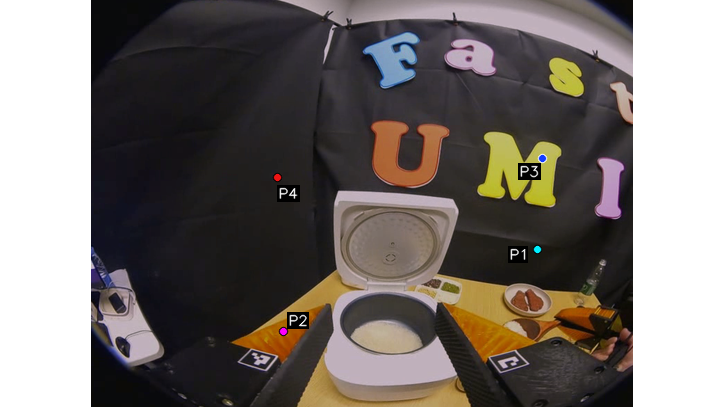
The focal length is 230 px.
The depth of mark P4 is 31.2 inches.
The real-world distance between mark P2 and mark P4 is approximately 30.4 inches.
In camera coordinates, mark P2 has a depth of 3.8 inches.
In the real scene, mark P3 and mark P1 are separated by 16.2 inches, point to point.
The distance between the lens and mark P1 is 26.1 inches.
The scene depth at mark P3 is 24.4 inches.
